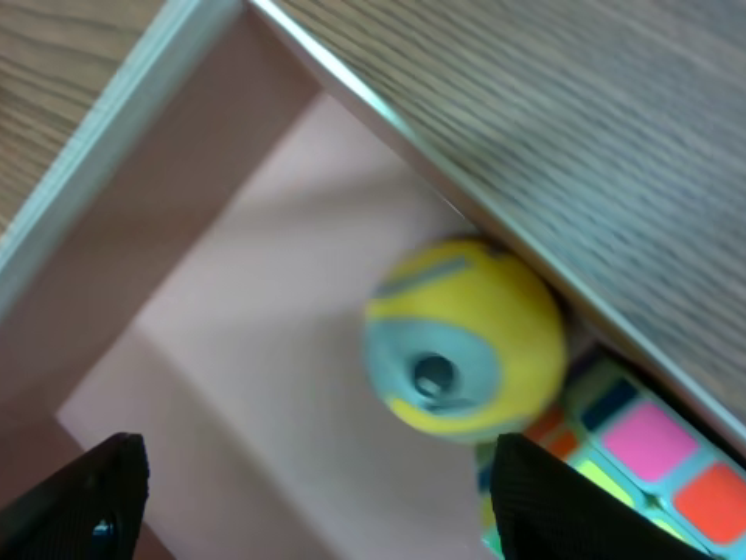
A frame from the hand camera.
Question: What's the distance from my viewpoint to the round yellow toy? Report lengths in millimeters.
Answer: 125 mm

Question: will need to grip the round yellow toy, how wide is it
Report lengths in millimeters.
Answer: 53 mm

